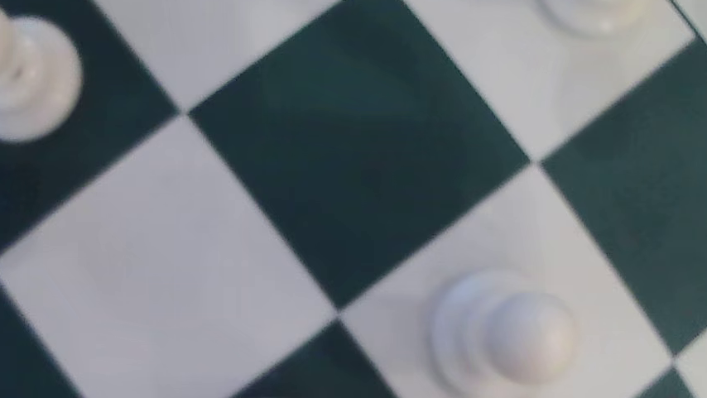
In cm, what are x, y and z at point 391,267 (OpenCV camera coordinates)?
(0.5, 1.0, 14.6)

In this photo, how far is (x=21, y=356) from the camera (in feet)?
0.468

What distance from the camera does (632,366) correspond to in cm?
14.6

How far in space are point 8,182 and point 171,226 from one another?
0.026 m

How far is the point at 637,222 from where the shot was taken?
0.489ft

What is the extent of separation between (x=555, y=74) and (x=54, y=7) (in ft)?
0.251

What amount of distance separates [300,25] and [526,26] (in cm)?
3.4

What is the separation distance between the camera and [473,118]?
0.150 metres

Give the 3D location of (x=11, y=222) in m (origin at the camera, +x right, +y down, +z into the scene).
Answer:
(-0.050, 0.003, 0.145)

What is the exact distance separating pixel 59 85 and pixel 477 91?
6.1 cm

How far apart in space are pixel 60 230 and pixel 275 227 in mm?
31

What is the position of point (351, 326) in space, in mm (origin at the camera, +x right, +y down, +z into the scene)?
(0, 18, 145)

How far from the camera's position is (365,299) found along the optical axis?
14.6 cm

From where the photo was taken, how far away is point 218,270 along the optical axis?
0.477 ft

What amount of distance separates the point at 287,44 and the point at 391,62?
16mm

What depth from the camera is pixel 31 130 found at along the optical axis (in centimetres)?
14.4

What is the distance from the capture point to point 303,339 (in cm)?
14.5

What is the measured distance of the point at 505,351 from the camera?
120 mm
